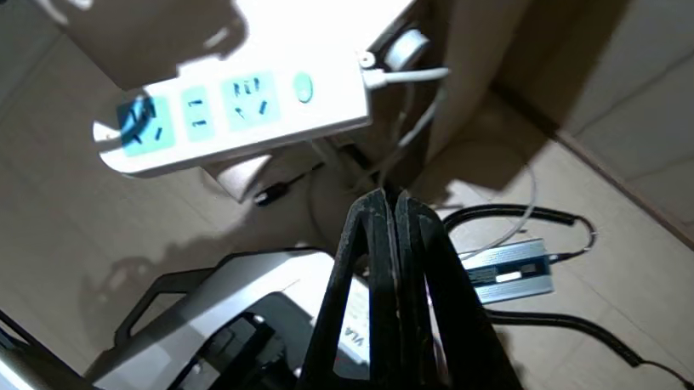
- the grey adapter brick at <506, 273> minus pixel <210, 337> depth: 0.229 metres.
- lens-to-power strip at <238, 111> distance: 0.323 metres.
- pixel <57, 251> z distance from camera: 1.121 metres.
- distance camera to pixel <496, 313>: 1.045 metres.
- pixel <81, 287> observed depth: 1.109 metres.
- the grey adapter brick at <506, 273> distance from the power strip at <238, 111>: 0.804 metres.
